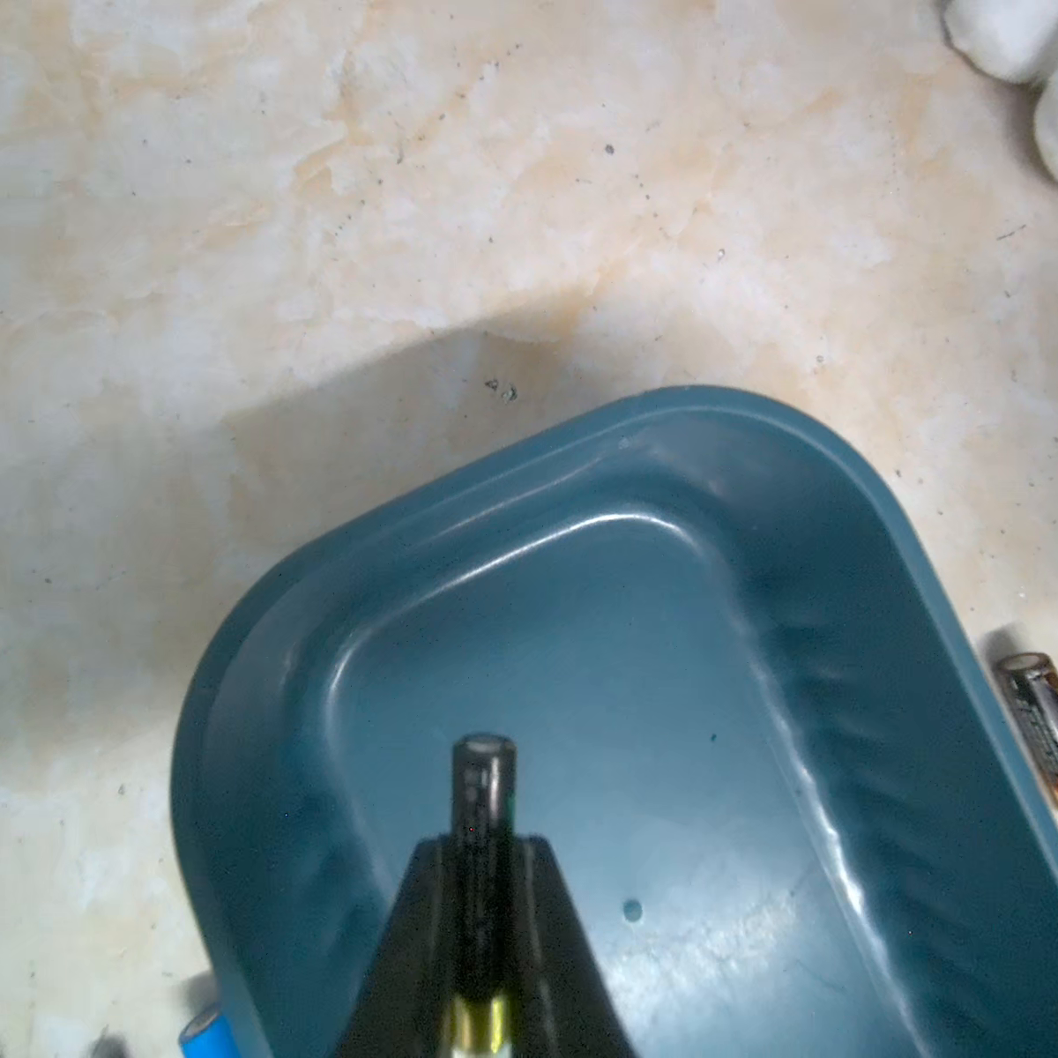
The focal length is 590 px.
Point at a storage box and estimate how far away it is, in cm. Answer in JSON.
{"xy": [862, 659], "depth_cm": 15.3}
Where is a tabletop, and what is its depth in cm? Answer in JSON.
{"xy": [130, 275], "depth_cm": 19.4}
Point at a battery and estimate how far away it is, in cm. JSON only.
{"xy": [482, 808], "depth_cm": 8.7}
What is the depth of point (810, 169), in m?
0.208
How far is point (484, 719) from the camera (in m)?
0.180
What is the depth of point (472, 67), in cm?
20.7
